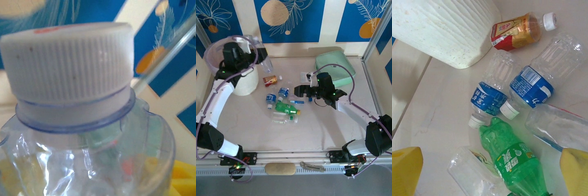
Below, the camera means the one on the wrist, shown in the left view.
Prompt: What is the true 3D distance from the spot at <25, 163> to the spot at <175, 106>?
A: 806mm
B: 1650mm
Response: A

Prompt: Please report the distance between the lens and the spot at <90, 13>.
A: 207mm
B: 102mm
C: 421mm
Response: C

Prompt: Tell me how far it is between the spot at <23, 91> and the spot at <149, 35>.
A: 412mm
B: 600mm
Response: B

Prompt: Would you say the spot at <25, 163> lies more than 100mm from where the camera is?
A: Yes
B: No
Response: B

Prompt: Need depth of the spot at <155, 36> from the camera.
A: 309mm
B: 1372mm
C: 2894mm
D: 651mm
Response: D

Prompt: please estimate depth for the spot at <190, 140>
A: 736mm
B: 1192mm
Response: A

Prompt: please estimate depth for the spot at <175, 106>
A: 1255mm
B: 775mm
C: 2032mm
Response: B

